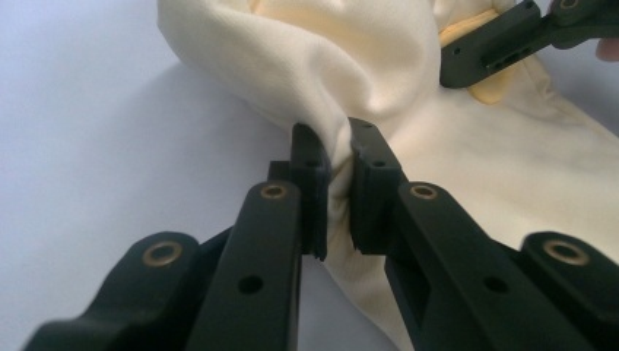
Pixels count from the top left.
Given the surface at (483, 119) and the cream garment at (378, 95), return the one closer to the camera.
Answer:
It's the cream garment at (378, 95).
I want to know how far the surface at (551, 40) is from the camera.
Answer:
Maybe 11.2 cm.
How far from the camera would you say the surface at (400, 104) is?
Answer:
About 12.0 cm from the camera.
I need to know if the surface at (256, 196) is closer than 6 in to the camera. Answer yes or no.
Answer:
Yes
